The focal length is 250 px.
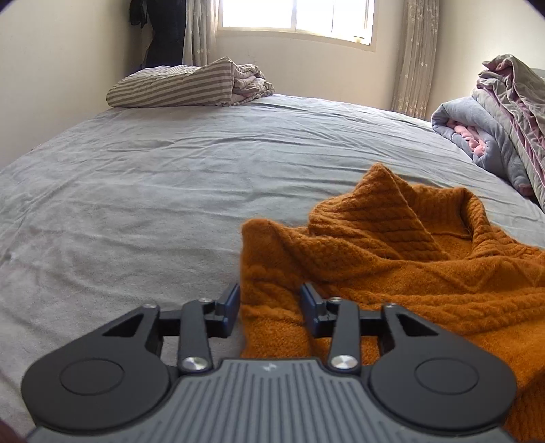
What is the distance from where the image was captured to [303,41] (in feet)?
5.56

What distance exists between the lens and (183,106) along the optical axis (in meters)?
0.75

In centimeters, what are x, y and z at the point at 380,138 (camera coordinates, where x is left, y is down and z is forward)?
(-30.8, -25.0, 62.2)

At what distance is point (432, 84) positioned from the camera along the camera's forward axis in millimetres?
1640

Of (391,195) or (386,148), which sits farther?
(386,148)

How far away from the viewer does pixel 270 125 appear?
1.968ft

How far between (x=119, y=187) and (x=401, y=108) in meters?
2.23

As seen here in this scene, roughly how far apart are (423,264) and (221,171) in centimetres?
29.3

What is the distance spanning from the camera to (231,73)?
725 mm

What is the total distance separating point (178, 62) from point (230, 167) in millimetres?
1789

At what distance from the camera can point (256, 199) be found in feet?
1.00

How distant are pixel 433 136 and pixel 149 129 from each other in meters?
0.99

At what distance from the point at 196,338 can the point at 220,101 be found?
83.5cm

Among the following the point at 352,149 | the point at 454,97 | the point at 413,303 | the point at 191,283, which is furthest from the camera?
the point at 454,97

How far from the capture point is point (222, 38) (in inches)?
66.02

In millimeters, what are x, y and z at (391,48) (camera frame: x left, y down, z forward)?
(-1072, -1579, 1603)

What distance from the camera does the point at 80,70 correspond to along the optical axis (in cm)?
101.7

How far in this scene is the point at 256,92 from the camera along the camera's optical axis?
0.90 m

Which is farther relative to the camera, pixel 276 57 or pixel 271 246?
pixel 276 57

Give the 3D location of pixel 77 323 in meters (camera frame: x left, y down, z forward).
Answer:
(0.151, 0.075, 0.147)

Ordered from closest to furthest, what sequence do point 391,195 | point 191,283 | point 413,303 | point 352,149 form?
point 413,303 < point 191,283 < point 391,195 < point 352,149

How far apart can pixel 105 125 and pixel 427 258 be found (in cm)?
83.6

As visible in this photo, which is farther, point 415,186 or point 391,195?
point 415,186
